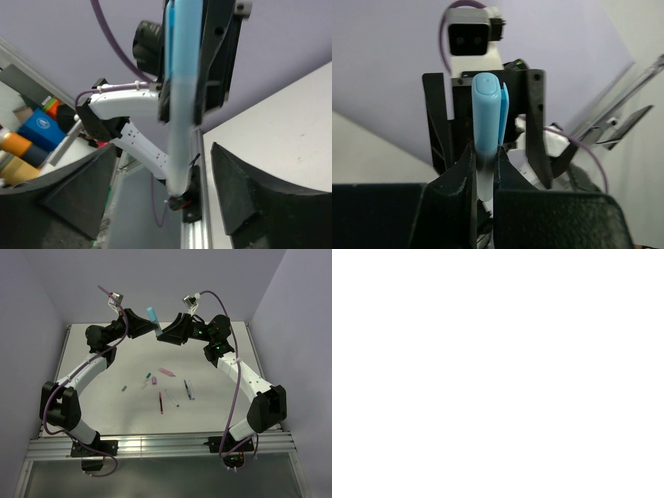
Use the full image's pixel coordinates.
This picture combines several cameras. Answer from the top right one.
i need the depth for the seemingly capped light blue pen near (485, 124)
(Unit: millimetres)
108
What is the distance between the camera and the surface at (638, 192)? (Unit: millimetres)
1315
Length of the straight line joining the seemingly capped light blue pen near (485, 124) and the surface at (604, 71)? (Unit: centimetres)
89.1
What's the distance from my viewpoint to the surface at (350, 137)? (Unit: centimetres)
63.3
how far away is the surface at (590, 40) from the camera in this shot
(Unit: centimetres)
76.9
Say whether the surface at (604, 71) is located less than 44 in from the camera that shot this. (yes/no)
Yes.
